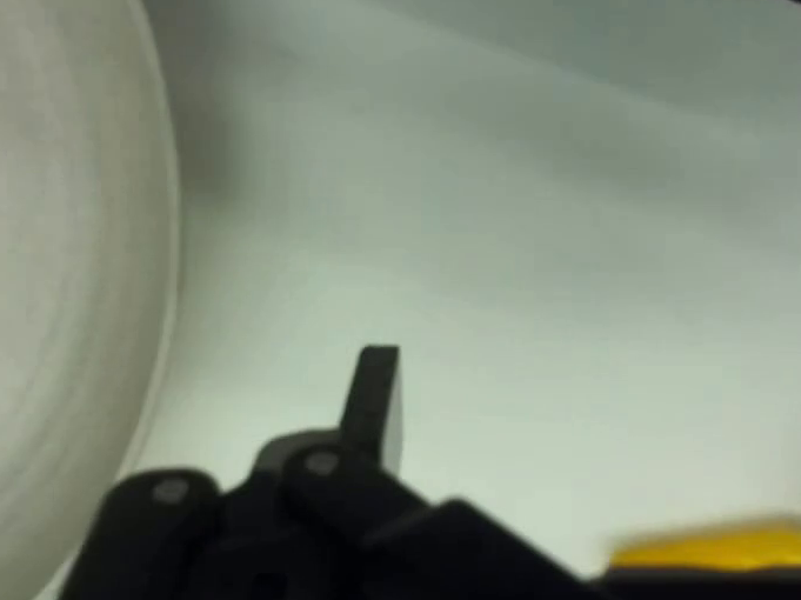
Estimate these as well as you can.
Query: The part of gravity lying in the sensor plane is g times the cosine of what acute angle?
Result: Roughly 76 deg
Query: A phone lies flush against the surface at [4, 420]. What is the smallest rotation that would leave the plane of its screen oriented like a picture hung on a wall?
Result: Roughly 83 deg
